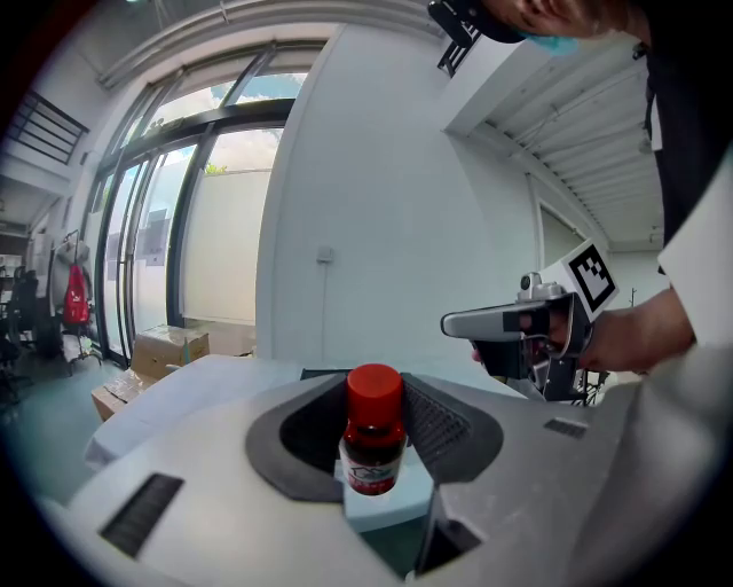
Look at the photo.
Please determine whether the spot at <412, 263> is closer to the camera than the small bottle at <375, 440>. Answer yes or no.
No.

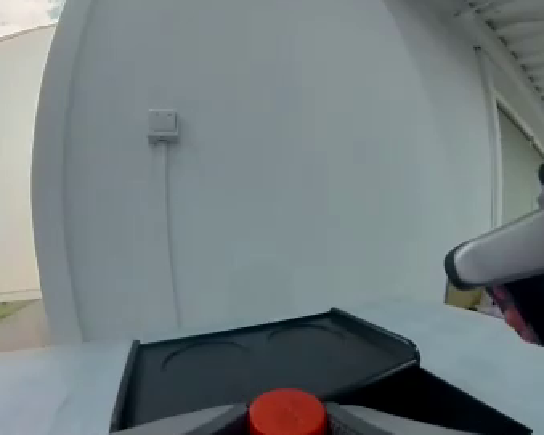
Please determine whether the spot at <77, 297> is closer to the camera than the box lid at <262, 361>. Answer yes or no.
No.

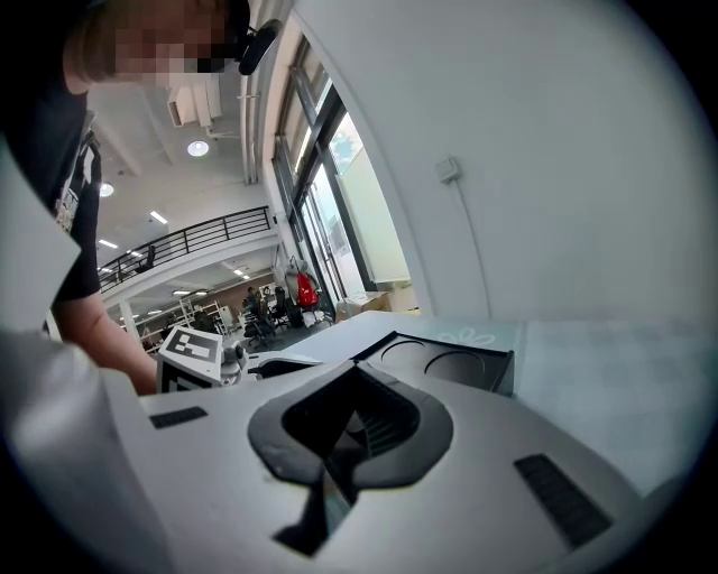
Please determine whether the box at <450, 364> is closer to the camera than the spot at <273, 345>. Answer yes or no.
Yes.

